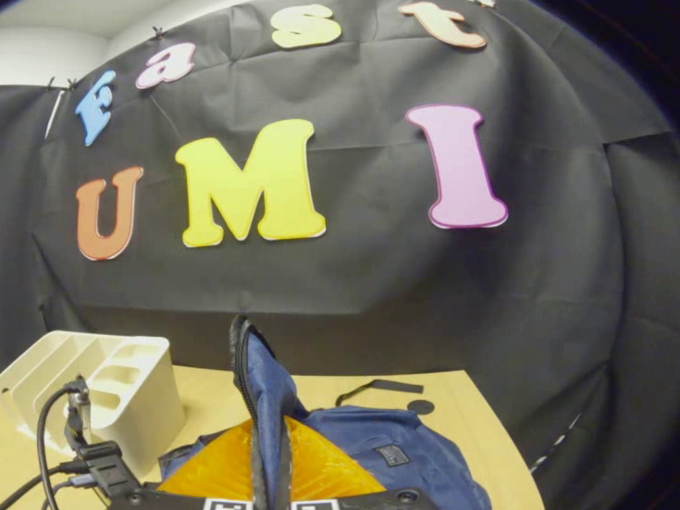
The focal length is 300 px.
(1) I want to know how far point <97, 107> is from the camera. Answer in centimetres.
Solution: 75.2 cm
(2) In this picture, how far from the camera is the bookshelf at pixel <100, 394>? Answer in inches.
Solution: 11.5 in
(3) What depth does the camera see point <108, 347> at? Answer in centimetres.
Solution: 42.6 cm
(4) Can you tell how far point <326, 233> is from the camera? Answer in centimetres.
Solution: 63.6 cm
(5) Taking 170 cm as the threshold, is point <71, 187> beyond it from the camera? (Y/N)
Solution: N
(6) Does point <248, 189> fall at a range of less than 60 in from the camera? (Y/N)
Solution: Y
